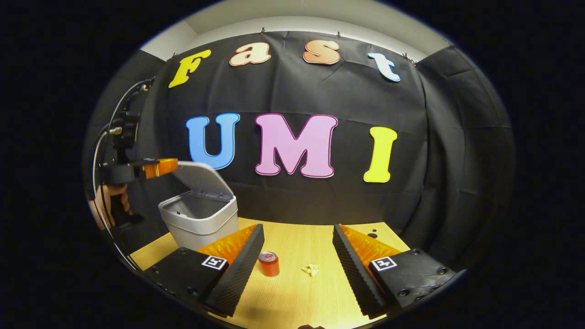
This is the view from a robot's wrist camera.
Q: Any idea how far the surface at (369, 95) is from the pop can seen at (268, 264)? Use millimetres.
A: approx. 902 millimetres
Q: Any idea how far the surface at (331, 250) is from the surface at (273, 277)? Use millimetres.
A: approx. 286 millimetres
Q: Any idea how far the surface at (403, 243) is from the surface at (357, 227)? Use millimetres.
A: approx. 305 millimetres
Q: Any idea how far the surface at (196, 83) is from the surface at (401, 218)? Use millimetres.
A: approx. 1539 millimetres
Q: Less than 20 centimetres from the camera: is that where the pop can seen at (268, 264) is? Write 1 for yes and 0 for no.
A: 0
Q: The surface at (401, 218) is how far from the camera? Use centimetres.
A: approx. 70.6 centimetres
